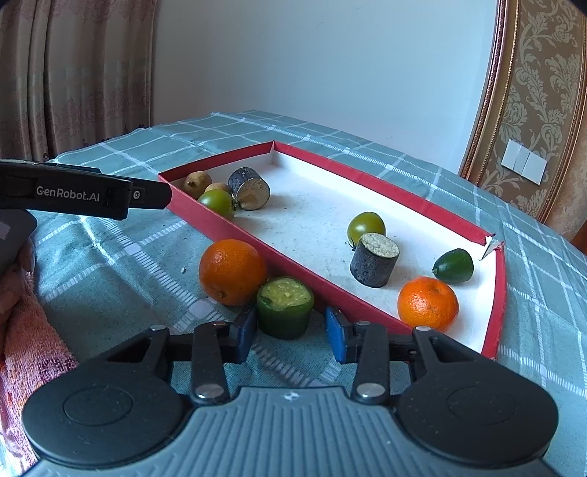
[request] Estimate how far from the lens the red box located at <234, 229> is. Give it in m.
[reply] That's 0.192m.
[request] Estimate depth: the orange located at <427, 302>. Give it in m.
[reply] It's roughly 0.159m from the lens.
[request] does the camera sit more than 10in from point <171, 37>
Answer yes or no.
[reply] Yes
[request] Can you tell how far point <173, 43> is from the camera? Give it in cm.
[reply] It's 80.4cm away.
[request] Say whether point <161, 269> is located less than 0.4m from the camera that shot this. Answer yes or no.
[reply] Yes
